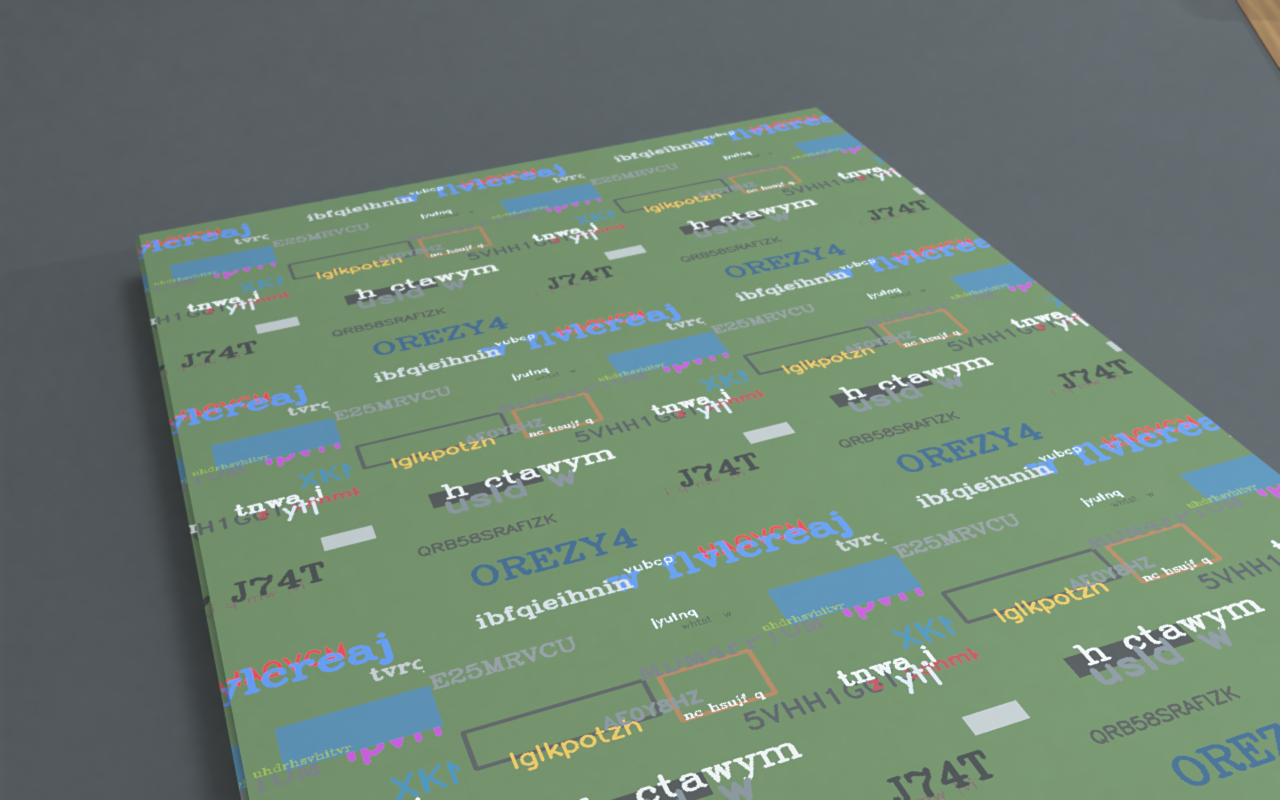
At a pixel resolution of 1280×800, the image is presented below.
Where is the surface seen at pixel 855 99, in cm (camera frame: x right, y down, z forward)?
(5.5, -7.7, 38.2)

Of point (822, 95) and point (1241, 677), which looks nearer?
point (1241, 677)

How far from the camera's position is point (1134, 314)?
0.287 metres

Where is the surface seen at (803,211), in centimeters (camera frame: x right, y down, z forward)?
(3.4, -3.9, 30.9)

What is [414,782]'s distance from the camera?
0.183 metres

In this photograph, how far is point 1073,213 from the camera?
0.324 metres

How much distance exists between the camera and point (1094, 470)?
0.755 ft

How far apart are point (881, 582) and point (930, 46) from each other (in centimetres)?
24.0

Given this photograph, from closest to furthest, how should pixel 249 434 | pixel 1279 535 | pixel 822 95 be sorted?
pixel 1279 535
pixel 249 434
pixel 822 95

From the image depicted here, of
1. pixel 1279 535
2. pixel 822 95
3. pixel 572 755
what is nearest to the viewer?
pixel 572 755

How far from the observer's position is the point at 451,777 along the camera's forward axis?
7.22 inches

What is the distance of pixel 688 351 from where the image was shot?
0.264m

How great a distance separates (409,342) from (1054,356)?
0.373ft

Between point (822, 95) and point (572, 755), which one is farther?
point (822, 95)

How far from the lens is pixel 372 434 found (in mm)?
247

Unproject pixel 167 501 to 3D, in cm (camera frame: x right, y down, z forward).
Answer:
(-7.9, 1.7, 25.0)

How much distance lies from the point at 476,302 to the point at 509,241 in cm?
2.5

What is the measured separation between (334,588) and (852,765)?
78mm

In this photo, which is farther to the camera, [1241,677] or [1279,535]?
[1279,535]

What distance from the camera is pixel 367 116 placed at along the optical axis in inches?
15.22

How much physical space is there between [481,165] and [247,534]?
154 millimetres

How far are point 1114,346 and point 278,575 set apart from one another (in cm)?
14.5

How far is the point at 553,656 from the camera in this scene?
0.201 metres
